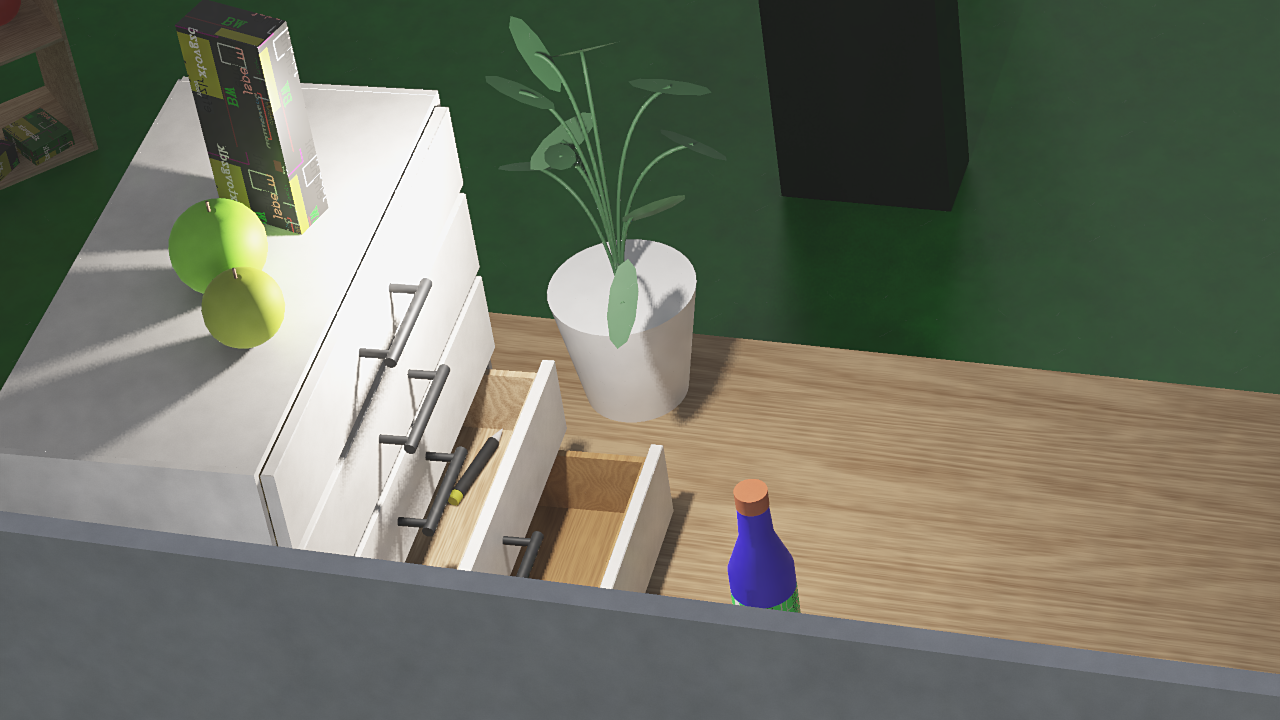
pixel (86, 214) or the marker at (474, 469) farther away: pixel (86, 214)
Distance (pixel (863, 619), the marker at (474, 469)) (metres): 0.39
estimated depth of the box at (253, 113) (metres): 2.84
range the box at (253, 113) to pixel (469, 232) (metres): 0.34
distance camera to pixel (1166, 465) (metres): 3.29
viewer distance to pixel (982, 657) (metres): 2.31
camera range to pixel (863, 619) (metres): 3.18
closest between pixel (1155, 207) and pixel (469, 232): pixel (469, 232)
